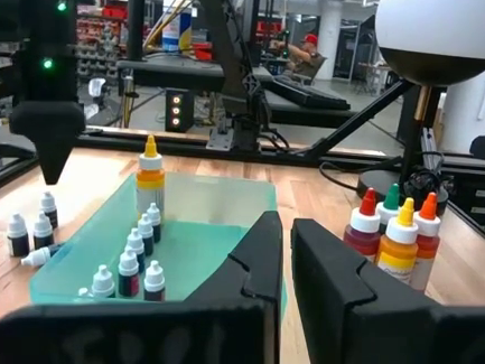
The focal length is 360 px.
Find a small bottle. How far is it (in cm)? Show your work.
Pixel: (362, 235)
Edge pixels: (350, 223), (379, 224)
Size in pixels = sqrt((379 - 350)^2 + (224 - 223)^2) = 29 px
Physical size ≈ 2.8 cm
Depth = focal length * physical size / size in pixels = 360 * 2.8 / 29 = 34.8 cm
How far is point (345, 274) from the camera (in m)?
0.069
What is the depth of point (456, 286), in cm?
51.4
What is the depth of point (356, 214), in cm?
36.8
